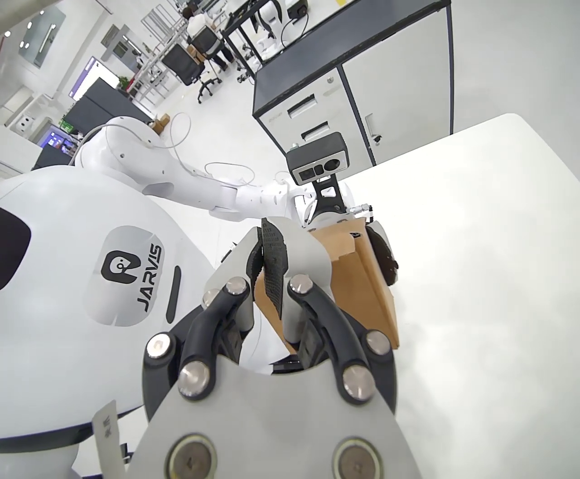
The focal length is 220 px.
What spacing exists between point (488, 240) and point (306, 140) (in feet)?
2.639

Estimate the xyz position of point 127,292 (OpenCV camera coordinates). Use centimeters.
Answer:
(-14.9, 5.7, 20.4)

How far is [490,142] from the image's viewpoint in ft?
1.857

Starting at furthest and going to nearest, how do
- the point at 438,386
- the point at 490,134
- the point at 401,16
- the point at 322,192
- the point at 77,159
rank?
the point at 401,16 → the point at 490,134 → the point at 438,386 → the point at 77,159 → the point at 322,192

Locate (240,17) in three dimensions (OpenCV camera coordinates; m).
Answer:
(-0.215, -1.100, 1.037)

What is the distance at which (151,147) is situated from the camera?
35.9cm

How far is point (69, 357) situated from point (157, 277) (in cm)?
9.4

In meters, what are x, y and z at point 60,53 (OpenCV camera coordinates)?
(-4.607, -3.739, 3.940)

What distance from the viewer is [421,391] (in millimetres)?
444

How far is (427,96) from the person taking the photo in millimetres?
858

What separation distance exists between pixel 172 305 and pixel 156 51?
6.334m

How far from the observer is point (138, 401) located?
0.212 metres

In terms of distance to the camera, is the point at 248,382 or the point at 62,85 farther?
the point at 62,85

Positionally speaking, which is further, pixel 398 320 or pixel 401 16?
pixel 401 16

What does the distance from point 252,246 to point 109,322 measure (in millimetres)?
173

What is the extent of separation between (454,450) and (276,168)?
2.015 metres

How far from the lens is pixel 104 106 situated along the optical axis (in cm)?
308.9

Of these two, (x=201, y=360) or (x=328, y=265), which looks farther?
(x=328, y=265)

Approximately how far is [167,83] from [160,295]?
5.593m

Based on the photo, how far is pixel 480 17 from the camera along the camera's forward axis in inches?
62.10

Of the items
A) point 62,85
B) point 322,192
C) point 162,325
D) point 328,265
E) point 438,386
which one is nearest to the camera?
point 328,265

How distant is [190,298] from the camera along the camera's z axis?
11.67 inches

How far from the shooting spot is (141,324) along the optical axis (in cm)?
20.7
